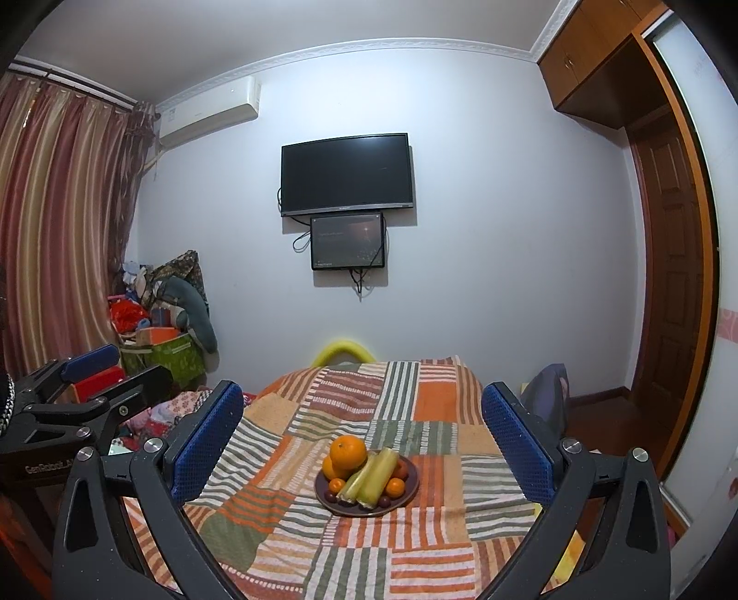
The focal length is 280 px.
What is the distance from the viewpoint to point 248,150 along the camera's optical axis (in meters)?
1.526

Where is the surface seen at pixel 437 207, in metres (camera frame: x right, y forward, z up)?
(0.413, 1.448, 0.536)

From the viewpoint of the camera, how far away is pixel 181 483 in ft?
0.221

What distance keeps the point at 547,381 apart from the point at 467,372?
82.7 centimetres

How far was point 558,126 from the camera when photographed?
49.16 inches

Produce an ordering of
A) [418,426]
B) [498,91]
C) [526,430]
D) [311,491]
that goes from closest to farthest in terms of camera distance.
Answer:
[526,430] < [311,491] < [418,426] < [498,91]

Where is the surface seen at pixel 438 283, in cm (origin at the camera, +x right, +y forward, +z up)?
(42.1, 150.3, 12.5)

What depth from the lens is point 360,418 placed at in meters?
0.705

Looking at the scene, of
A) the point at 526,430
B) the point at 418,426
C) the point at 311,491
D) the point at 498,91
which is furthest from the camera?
the point at 498,91

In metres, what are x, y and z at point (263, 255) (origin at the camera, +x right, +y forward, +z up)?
(-0.575, 1.603, 0.300)

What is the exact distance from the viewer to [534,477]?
2.76 inches

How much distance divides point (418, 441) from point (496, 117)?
69.31 inches

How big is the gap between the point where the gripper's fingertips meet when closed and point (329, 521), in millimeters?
400

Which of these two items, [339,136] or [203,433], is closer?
[203,433]

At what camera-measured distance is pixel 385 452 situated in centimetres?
44.8

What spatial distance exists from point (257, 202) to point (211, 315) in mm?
781

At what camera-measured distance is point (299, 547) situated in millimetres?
297

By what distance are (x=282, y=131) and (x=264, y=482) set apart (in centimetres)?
178.2

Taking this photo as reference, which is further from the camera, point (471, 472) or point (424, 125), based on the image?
point (424, 125)

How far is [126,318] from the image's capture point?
1.343 m

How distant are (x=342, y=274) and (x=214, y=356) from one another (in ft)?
3.434

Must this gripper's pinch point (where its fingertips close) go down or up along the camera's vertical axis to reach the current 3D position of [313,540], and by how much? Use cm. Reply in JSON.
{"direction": "down", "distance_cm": 31.9}

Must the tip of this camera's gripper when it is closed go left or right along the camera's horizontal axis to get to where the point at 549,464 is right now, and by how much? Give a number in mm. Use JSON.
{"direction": "right", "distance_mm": 58}

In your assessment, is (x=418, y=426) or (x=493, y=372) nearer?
(x=418, y=426)

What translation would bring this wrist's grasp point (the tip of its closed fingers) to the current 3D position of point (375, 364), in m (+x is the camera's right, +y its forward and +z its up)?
(0.046, 0.794, -0.154)

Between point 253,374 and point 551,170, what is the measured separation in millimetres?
2291

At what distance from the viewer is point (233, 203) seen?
1.583 metres
